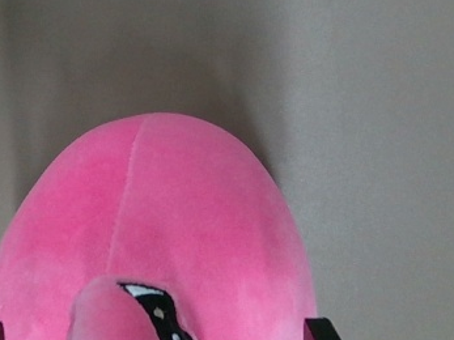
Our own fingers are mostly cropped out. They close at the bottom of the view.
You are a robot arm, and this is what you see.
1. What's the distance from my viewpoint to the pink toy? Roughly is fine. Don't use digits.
six inches
